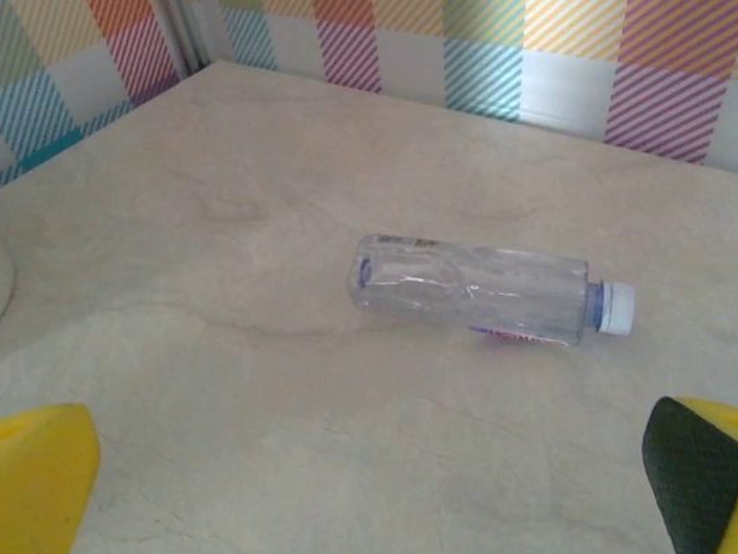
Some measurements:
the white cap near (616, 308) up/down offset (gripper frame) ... 12.2 cm down
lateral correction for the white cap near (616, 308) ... right
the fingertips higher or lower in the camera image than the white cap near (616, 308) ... lower
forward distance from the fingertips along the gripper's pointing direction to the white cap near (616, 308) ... 20.9 cm
